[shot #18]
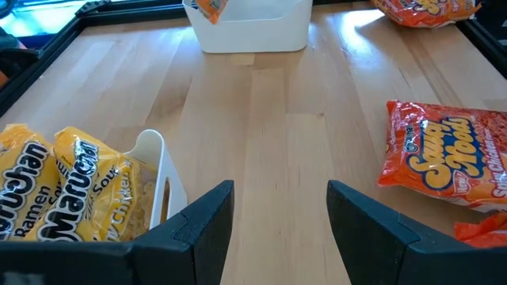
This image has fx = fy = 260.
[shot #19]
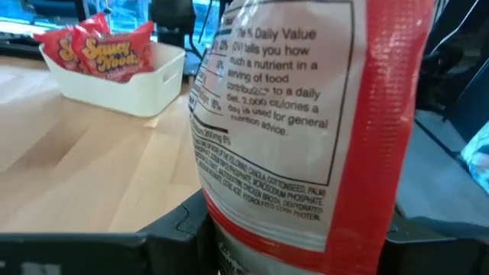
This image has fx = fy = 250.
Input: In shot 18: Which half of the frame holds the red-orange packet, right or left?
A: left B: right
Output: B: right
